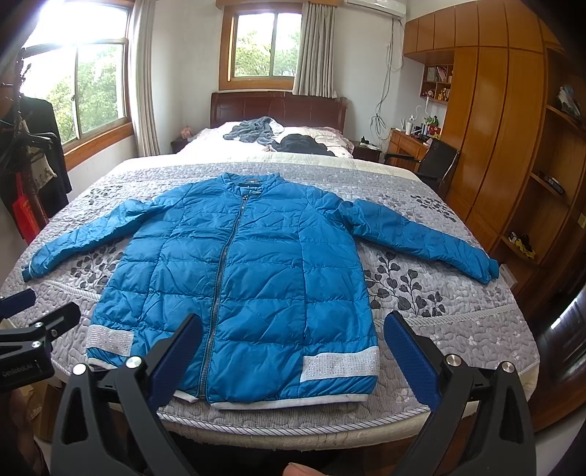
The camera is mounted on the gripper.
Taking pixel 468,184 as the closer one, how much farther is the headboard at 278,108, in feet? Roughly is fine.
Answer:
4 feet
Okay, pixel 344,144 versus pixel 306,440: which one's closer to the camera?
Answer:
pixel 306,440
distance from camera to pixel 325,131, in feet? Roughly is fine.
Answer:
8 feet
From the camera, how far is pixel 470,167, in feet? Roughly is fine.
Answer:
4 feet
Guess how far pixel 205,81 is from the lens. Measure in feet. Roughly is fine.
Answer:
8 feet
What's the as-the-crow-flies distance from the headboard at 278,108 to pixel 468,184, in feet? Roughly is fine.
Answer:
8 feet
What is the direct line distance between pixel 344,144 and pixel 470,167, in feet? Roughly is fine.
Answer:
5 feet
